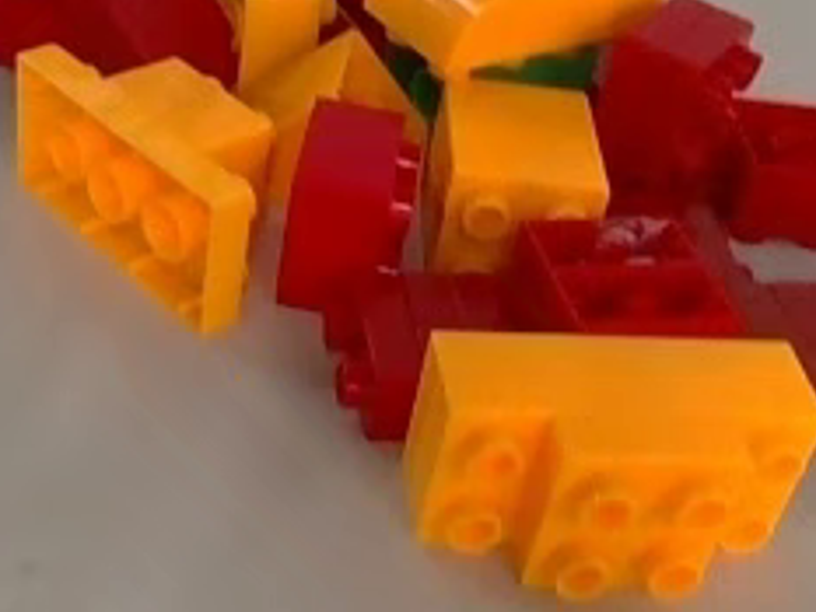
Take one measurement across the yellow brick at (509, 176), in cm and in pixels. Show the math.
Physical size ≈ 3.4 cm
Endpoints: (429, 176), (604, 176)
Size in pixels = 604 - 429 = 175 px
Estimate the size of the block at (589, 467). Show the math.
Physical size ≈ 6.3 cm
Endpoints: (404, 462), (800, 474)
Size in pixels = sqrt((800 - 404)^2 + (474 - 462)^2) = 396 px
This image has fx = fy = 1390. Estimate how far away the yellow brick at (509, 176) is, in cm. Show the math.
Depth = focal length * physical size / size in pixels = 1390 * 3.4 / 175 = 27.0 cm
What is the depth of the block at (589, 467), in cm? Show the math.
Depth = focal length * physical size / size in pixels = 1390 * 6.3 / 396 = 22.1 cm
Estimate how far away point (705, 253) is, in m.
0.276
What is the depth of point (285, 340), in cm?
26.4
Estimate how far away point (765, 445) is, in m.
0.216
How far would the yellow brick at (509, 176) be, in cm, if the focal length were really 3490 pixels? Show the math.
Depth = focal length * physical size / size in pixels = 3490 * 3.4 / 175 = 67.8 cm
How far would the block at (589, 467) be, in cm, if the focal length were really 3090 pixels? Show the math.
Depth = focal length * physical size / size in pixels = 3090 * 6.3 / 396 = 49.2 cm
